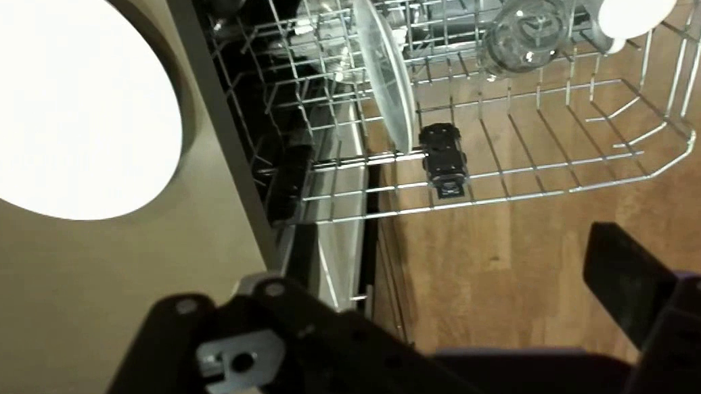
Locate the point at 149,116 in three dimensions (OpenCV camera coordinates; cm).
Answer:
(-14.2, -5.7, 35.4)

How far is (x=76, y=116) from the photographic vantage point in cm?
36.1

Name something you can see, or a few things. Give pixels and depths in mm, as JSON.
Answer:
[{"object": "plate", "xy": [49, 92], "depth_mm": 351}]

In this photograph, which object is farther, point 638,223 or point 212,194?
point 638,223

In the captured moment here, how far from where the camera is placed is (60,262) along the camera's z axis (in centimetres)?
48.3

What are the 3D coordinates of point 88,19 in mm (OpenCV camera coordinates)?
(-166, -113, 319)

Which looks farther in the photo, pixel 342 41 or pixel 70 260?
pixel 342 41

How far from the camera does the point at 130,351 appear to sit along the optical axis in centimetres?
9.5

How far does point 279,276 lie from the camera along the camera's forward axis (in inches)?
4.70

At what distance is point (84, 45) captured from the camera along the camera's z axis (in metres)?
0.33

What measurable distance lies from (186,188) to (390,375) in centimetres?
36.7

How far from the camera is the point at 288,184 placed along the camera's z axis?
68.7 cm

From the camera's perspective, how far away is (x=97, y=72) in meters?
0.34

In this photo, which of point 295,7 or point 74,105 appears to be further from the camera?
point 295,7

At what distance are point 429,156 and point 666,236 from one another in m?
1.28

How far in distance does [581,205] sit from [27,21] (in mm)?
1504

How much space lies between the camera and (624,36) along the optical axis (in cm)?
53.9
